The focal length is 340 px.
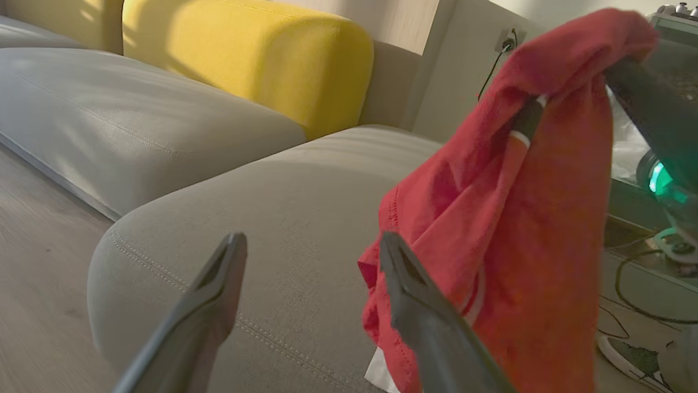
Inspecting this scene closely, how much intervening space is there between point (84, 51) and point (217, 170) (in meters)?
0.979

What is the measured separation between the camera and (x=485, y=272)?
166mm

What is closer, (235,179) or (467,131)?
(467,131)

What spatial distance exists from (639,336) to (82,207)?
1799mm

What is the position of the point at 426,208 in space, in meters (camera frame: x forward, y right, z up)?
(0.176, 0.039, -0.006)

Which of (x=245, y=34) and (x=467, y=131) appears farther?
(x=245, y=34)

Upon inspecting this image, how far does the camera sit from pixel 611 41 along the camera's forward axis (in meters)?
0.139

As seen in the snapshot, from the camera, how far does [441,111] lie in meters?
1.483

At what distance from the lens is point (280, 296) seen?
38.4cm

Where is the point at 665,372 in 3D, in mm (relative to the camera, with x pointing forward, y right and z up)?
(872, 807, -449)

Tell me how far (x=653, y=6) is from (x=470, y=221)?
1.500 meters

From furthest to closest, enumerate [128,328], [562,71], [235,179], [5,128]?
[5,128] → [235,179] → [128,328] → [562,71]

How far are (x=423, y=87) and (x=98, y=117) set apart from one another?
3.757 ft

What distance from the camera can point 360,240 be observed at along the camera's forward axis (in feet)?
1.619

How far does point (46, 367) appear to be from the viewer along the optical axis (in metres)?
0.543

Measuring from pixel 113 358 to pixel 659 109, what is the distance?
63.1cm

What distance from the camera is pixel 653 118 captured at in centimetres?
15.4

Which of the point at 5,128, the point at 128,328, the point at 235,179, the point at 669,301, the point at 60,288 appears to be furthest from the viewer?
the point at 669,301

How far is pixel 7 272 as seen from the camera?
2.251ft

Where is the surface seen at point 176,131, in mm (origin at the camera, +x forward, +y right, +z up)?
(754, -401, 150)

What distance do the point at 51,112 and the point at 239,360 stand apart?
92.0cm

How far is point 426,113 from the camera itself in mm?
1510

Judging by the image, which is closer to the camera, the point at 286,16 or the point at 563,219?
the point at 563,219
